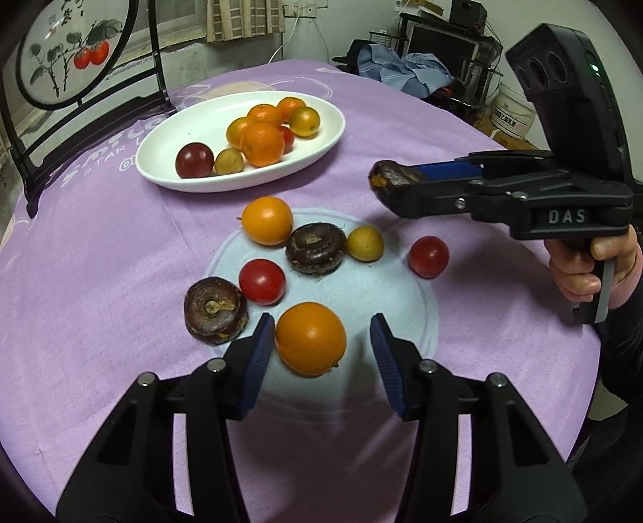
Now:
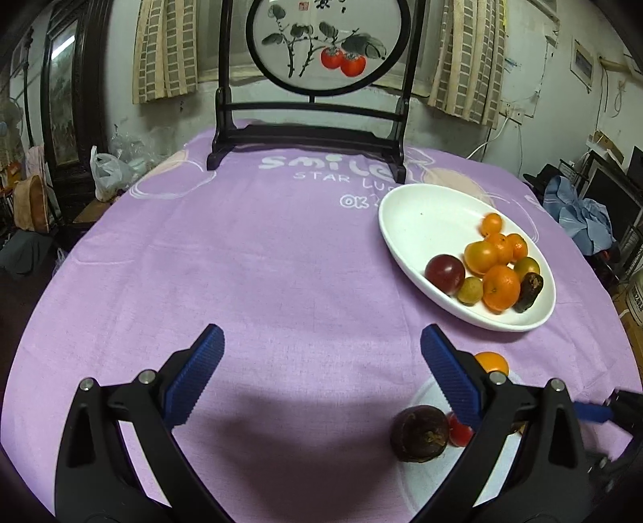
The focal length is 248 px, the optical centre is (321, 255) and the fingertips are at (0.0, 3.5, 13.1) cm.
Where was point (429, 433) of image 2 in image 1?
[211, 303]
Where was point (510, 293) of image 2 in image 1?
[266, 141]
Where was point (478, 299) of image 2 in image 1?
[244, 165]
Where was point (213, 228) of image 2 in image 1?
[39, 257]
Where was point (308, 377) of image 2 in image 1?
[117, 314]
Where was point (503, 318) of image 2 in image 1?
[274, 166]
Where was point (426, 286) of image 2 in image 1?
[181, 184]
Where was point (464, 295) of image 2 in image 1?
[222, 169]
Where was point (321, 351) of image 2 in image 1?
[117, 288]
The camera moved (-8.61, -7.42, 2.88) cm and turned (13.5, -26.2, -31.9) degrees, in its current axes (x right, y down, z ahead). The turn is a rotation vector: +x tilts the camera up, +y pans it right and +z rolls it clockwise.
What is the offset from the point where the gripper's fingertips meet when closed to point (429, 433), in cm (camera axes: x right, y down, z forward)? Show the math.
Match in image 1: (211, 303)
Lens distortion: too large to triangulate
Depth by eye ~ 11.5 cm
Right of the camera ~ 6.8 cm
Down from the camera ~ 11.3 cm
Offset = (right, down, depth) - fingertips = (6.8, 11.3, 11.5) - (0.0, 3.5, 13.1) = (6.8, 7.8, -1.6) cm
Would closing now pinch that exact spot? no
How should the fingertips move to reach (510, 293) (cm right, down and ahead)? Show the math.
Match in image 1: (266, 141)
Lens distortion: too large to triangulate
Depth by eye ~ 18.2 cm
Right of the camera ~ 18.0 cm
Down from the camera ~ 3.6 cm
Offset = (right, down, depth) - fingertips = (18.0, 3.6, 18.2) - (0.0, 3.5, 13.1) = (18.0, 0.1, 5.1) cm
Would closing now pinch that exact spot? no
